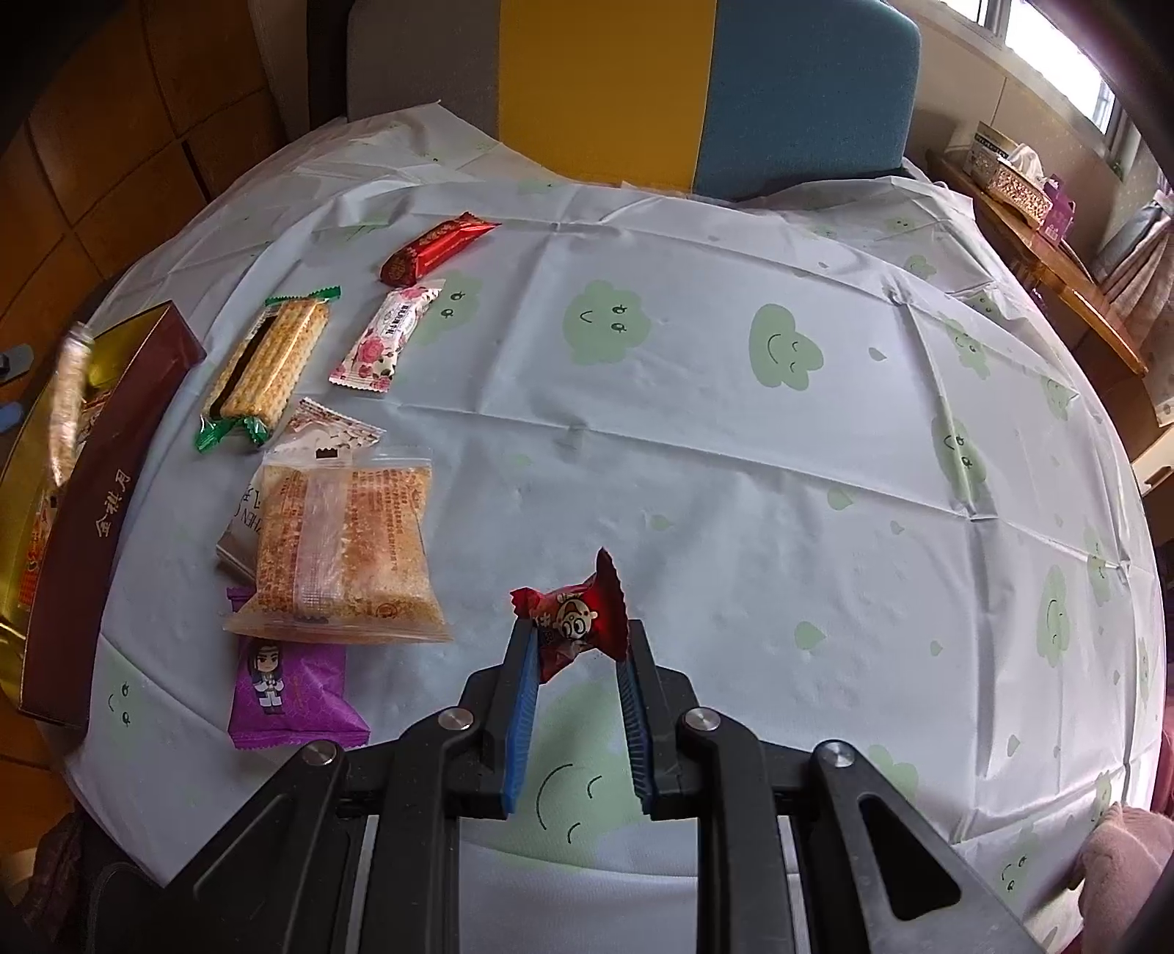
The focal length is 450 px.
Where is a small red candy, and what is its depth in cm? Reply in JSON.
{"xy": [580, 617], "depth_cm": 10.5}
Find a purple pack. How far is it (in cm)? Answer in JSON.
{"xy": [287, 700], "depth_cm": 11.3}
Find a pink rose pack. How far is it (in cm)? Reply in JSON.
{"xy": [368, 365], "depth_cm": 19.7}
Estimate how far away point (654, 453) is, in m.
0.19
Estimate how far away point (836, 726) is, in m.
0.14
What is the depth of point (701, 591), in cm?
16.0
